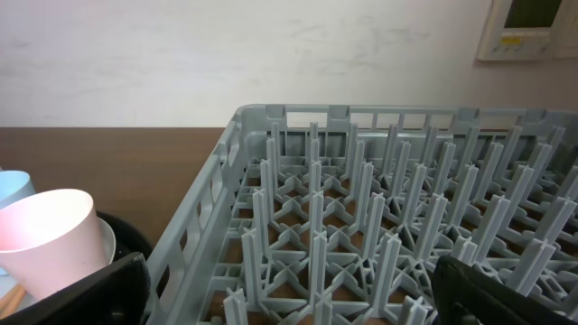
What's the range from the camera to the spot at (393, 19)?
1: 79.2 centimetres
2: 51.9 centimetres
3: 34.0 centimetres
2
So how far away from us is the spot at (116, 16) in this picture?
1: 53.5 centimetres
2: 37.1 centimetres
1
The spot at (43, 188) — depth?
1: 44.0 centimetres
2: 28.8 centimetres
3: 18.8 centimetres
1
